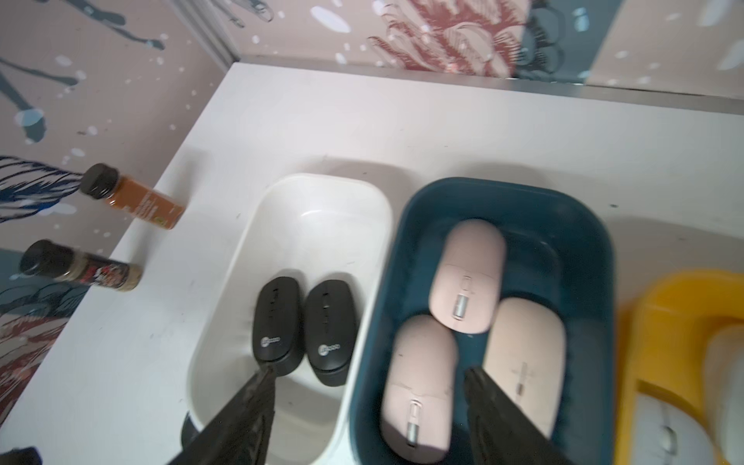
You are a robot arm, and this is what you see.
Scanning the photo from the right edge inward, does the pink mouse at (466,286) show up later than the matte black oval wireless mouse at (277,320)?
No
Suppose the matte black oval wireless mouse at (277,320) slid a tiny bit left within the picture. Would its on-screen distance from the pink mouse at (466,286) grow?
Yes
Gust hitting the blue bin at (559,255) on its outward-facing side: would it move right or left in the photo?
Left
